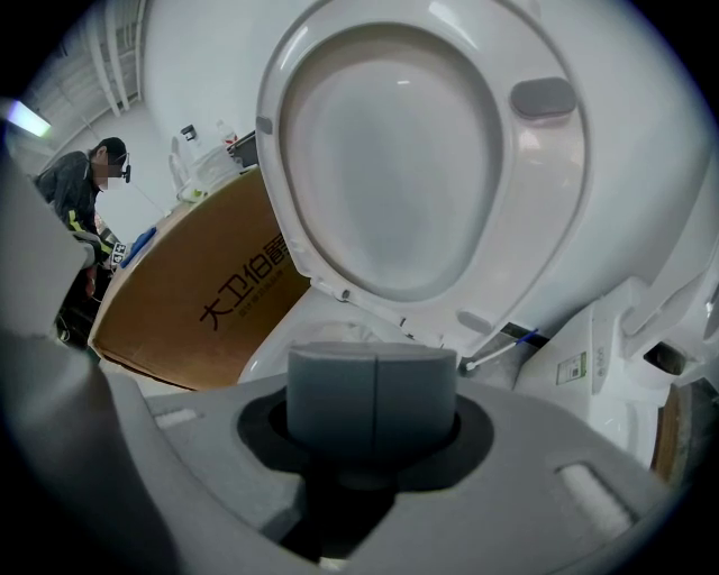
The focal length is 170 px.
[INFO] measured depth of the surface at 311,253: 283 millimetres
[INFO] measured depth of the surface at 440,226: 142 millimetres
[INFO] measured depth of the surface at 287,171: 189 millimetres
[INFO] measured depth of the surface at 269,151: 174 millimetres
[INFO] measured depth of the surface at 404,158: 121 millimetres
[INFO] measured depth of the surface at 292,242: 296 millimetres
